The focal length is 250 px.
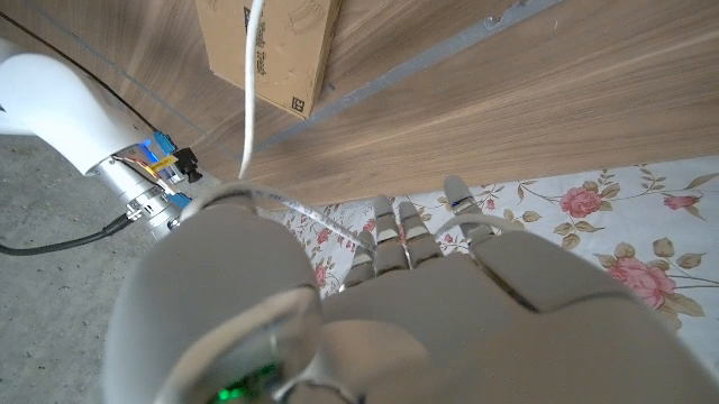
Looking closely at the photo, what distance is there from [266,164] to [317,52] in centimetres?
44.0

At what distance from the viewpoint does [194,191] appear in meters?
0.816

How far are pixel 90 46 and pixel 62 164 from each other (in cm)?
29.0

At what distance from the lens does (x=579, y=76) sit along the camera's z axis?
0.285m

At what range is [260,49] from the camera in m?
0.303

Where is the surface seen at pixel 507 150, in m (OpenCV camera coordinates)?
(0.245, -0.084, 0.400)

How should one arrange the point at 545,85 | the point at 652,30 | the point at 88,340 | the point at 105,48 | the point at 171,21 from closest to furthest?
the point at 652,30, the point at 545,85, the point at 171,21, the point at 105,48, the point at 88,340

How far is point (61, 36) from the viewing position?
48.8 cm

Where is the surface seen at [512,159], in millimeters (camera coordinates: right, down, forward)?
(262, -73, 412)

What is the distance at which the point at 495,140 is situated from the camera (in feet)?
1.281

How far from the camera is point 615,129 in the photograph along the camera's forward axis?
322 mm

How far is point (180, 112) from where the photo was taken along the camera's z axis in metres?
0.590

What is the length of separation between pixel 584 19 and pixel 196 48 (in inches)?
20.60

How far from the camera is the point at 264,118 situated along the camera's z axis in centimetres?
51.4

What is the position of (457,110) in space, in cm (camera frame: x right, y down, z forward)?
(15.3, -13.2, 36.7)

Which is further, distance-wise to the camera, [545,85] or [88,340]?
[88,340]

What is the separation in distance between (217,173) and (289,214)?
0.275 metres

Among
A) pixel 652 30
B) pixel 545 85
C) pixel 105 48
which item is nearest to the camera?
pixel 652 30

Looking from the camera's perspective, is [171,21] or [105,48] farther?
[105,48]

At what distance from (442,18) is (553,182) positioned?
0.308 m

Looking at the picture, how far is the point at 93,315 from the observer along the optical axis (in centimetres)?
62.5

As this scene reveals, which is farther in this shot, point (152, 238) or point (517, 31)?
point (152, 238)

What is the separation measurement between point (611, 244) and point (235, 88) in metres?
0.628
